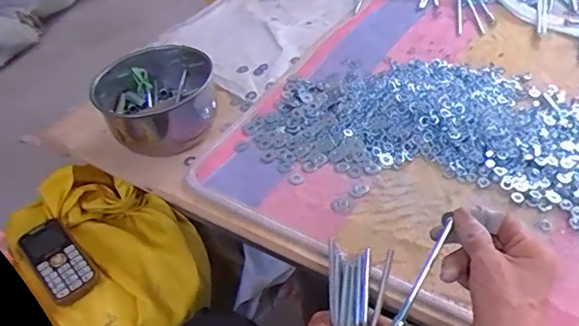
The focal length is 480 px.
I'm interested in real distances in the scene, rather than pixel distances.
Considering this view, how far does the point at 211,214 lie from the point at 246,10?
1.787 feet

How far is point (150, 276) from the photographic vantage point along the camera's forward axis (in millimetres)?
609

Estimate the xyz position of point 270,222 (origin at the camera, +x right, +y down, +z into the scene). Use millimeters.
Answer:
(-22, 67, 538)

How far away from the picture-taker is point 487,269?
362 millimetres

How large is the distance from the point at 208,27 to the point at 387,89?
444 millimetres

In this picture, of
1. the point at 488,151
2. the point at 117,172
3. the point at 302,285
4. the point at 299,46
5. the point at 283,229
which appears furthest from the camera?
the point at 299,46

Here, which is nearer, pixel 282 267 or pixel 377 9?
pixel 282 267

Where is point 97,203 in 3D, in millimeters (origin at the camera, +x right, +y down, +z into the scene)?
(-264, 55, 655)

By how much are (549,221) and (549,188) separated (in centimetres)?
4.6

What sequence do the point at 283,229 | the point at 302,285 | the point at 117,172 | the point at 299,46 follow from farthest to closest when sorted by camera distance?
the point at 299,46, the point at 302,285, the point at 117,172, the point at 283,229

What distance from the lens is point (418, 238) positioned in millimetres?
525

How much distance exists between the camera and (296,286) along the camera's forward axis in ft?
2.48

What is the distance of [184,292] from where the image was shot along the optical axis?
606 mm

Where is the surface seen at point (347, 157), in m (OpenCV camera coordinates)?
(0.074, -0.008, 0.612)

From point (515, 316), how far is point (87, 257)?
1.624 ft

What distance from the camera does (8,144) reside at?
1.46 m

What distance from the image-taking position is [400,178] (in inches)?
23.05

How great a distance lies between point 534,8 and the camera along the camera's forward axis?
84.8cm

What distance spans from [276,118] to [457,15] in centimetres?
41.7

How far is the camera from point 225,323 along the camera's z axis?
1.606ft

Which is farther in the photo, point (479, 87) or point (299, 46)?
point (299, 46)

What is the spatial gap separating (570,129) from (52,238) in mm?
677

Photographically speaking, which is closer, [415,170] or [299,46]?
[415,170]
